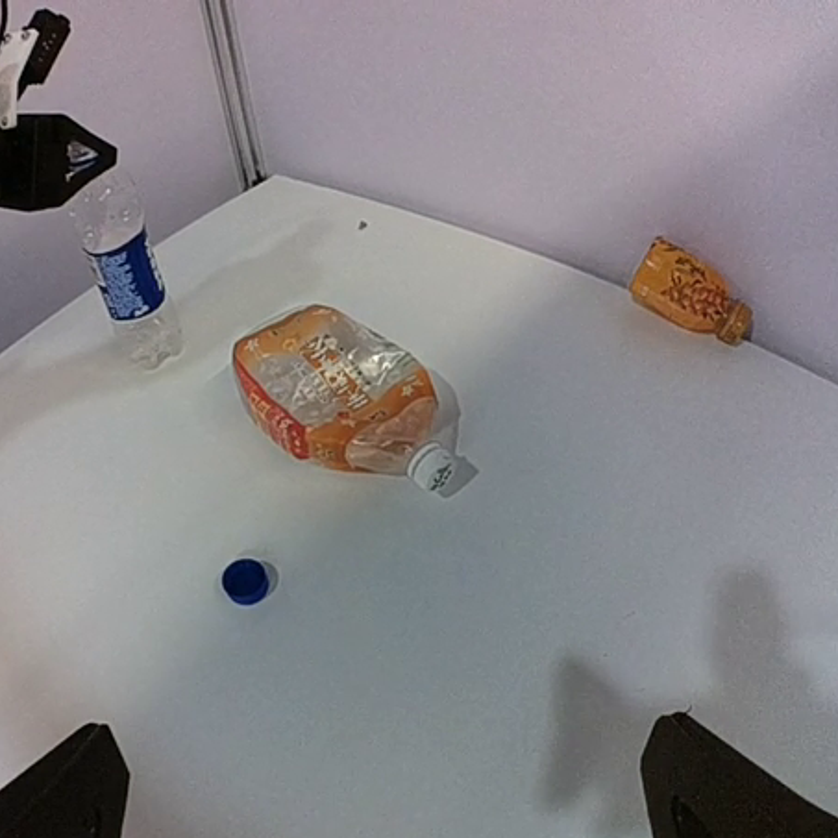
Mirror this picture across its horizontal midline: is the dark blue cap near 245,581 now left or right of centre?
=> left
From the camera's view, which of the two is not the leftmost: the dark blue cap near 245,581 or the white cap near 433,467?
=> the white cap
